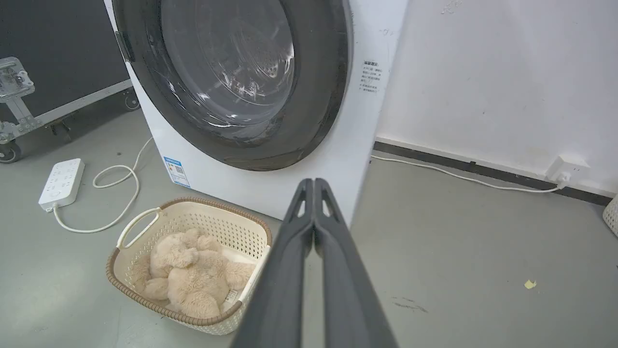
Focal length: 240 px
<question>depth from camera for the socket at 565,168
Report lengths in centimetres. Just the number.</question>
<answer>78.8</answer>
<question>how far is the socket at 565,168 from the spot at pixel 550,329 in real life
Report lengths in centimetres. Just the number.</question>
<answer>57.2</answer>
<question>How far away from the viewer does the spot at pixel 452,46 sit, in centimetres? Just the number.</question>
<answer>74.5</answer>
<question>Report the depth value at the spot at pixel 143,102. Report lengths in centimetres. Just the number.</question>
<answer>61.3</answer>
